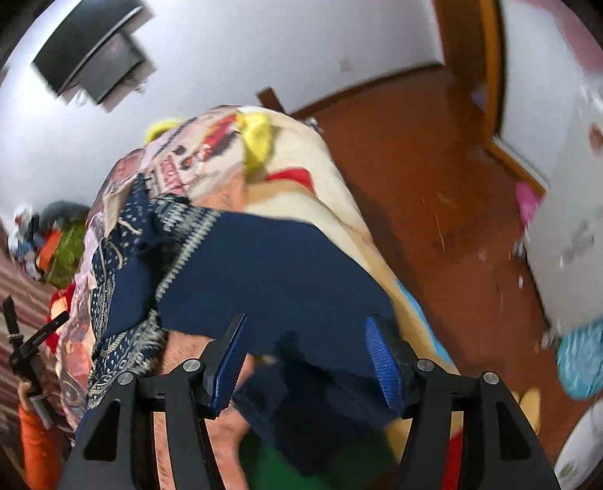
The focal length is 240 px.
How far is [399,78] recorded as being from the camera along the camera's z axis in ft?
4.672

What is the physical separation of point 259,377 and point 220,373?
94 millimetres

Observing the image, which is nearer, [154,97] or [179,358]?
[179,358]

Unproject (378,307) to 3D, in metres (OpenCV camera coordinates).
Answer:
(0.051, 0.041, 0.149)

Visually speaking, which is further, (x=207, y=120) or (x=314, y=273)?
(x=207, y=120)

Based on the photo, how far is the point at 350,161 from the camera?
1124 millimetres

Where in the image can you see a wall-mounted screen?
[90,50]

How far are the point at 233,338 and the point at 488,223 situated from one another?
38.19 inches

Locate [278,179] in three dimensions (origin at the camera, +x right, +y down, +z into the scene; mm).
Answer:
(-40, -115, 410)

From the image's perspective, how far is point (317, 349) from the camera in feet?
0.490

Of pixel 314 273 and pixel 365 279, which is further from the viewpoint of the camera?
pixel 314 273

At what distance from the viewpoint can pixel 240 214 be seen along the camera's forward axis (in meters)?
0.255

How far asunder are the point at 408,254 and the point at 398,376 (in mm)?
793

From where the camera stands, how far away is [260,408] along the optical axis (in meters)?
0.132

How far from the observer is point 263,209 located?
26.7 centimetres

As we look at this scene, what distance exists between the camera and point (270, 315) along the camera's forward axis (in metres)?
0.178

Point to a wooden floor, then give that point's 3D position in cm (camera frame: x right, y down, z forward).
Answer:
(441,187), at (58.3, -24.8, 86.3)

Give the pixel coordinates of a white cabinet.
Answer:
[578,210]

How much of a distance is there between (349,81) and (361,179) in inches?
37.44

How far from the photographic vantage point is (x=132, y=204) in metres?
0.430
